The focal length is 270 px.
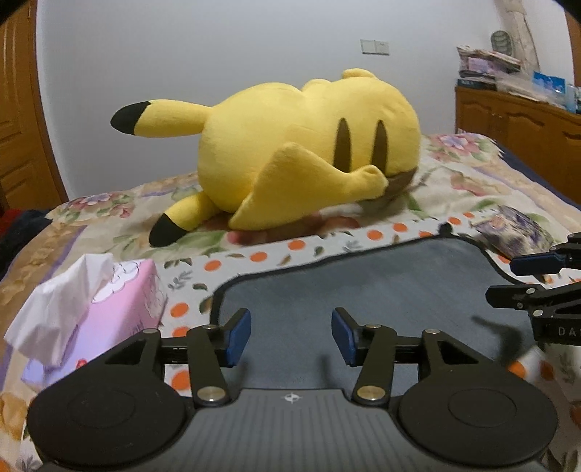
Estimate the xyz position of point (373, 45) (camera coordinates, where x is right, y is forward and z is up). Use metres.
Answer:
(0.452, 1.142, 1.161)

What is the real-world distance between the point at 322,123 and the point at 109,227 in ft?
1.560

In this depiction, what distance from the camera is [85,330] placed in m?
0.154

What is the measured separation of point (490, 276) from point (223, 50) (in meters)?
1.458

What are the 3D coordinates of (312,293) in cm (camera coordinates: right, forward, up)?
(1.8, 24.7, -3.8)

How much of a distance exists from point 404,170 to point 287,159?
22.0cm

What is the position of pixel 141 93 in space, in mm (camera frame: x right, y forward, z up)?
(-811, 1089, 843)

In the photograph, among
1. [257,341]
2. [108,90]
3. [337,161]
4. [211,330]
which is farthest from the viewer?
[108,90]

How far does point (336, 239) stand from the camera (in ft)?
1.109

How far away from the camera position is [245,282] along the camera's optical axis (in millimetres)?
271

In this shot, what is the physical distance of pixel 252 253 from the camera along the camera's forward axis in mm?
332

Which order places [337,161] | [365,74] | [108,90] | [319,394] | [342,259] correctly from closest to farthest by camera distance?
[319,394], [342,259], [337,161], [365,74], [108,90]

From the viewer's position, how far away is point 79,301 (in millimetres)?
158

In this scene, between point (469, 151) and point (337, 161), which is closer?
point (337, 161)

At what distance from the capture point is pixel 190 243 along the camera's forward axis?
0.400 m

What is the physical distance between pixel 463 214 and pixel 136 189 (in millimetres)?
764

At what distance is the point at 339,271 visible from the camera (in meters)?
0.271

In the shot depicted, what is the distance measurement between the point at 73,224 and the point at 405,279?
0.674 m

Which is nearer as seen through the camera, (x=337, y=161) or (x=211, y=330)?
(x=211, y=330)

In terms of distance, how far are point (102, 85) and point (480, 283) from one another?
1737 mm

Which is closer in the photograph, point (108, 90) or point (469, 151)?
point (469, 151)

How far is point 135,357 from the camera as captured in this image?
0.269 feet

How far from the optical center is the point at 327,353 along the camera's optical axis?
0.184 m
